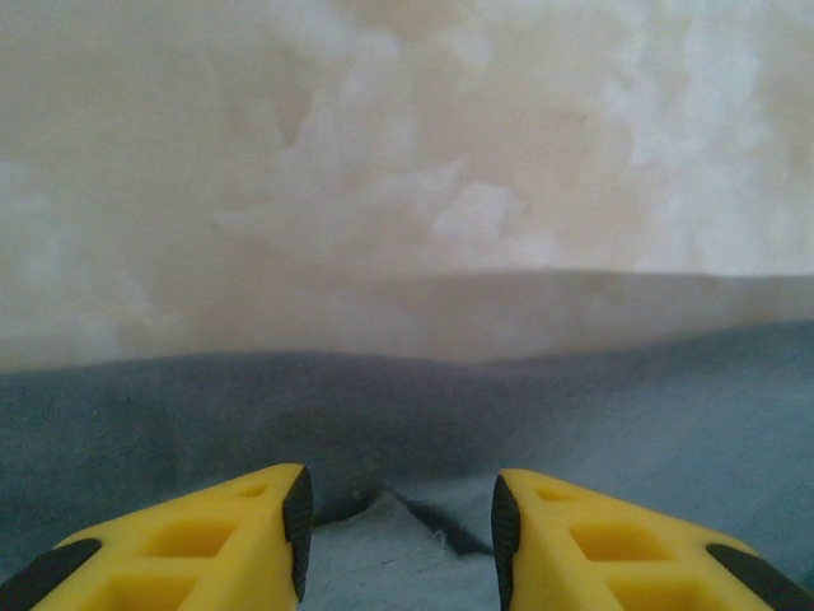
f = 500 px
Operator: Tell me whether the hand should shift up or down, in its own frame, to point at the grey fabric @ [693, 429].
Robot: down
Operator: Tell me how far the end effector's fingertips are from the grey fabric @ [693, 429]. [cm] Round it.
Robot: 10
